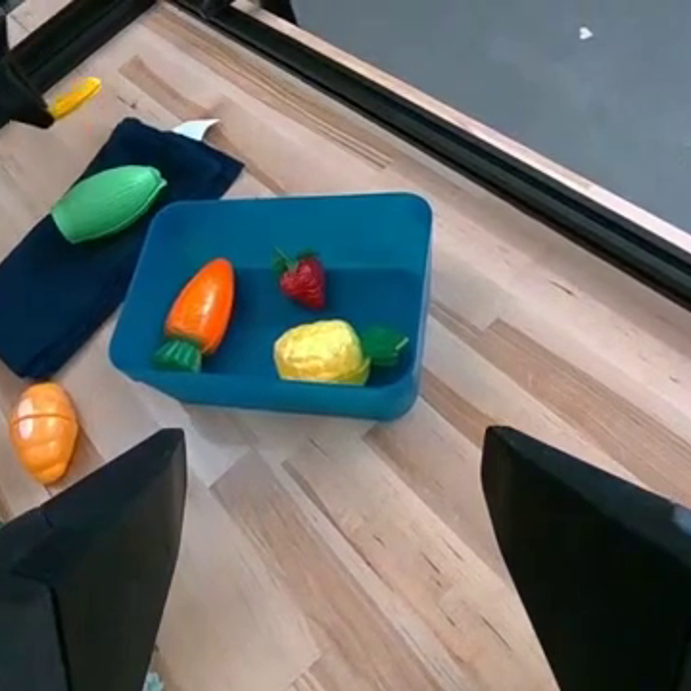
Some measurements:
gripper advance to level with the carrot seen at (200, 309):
298 millimetres.
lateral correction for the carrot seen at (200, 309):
Left.
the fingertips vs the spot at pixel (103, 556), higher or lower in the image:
Higher.
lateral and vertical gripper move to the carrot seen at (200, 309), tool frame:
Left 65 millimetres / down 67 millimetres.
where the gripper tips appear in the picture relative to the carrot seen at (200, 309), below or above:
Below.
